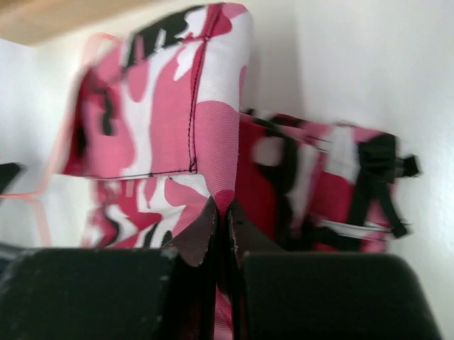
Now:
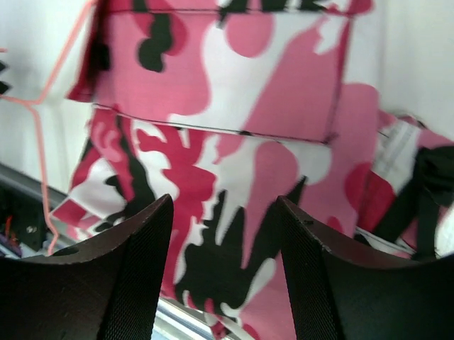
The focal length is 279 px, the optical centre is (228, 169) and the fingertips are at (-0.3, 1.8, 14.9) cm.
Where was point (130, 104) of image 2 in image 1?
[101, 168]
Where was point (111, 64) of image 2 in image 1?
[89, 140]
